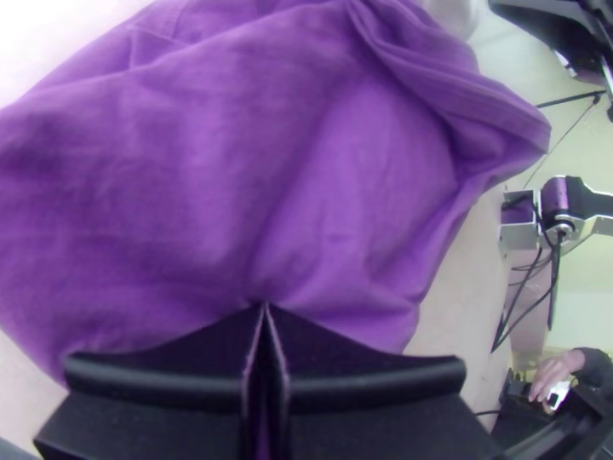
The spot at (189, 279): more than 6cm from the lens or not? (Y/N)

Y.

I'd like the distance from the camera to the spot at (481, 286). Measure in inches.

About 11.5in.

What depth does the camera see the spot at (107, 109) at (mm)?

About 73mm.

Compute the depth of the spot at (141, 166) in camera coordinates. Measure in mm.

About 79mm.

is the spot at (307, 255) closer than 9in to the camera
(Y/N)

Y.

